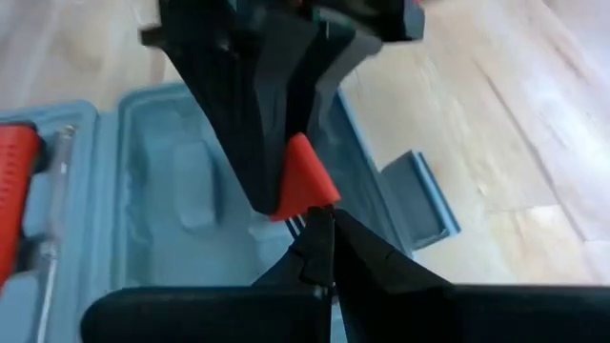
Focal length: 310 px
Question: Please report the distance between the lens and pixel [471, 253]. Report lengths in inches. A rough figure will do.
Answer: Around 6 in

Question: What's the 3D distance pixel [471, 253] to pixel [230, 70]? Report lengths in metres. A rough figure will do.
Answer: Around 0.14 m

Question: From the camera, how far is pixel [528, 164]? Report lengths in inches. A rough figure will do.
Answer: Around 7 in

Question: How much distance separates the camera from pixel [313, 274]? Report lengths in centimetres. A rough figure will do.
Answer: Around 6 cm

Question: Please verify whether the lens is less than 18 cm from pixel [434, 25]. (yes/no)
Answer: No

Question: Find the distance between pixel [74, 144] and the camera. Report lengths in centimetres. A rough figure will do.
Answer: Around 14 cm

